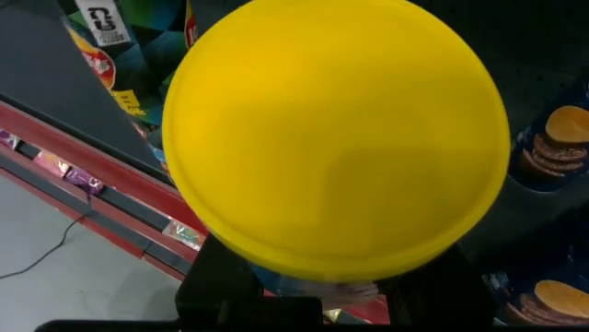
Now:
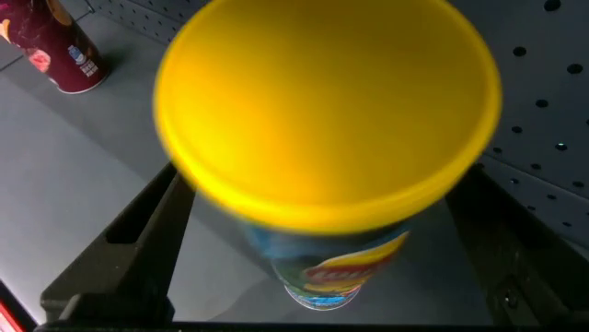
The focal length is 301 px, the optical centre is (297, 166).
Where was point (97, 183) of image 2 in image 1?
hidden
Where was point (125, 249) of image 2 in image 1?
on the gripper
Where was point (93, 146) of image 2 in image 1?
hidden
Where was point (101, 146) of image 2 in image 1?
hidden
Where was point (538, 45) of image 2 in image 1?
out of view
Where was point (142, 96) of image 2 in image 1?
hidden
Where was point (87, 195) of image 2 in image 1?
hidden
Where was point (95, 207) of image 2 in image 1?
hidden
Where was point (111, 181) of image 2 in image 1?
hidden
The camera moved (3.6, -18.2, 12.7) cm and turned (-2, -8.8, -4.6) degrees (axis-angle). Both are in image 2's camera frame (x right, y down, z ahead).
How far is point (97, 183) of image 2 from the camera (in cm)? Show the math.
In image 1: hidden, so can't triangulate
Depth ~ 30.3 cm
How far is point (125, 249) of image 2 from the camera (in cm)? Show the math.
In image 1: it moves with the camera, so can't triangulate
Depth ~ 7.5 cm
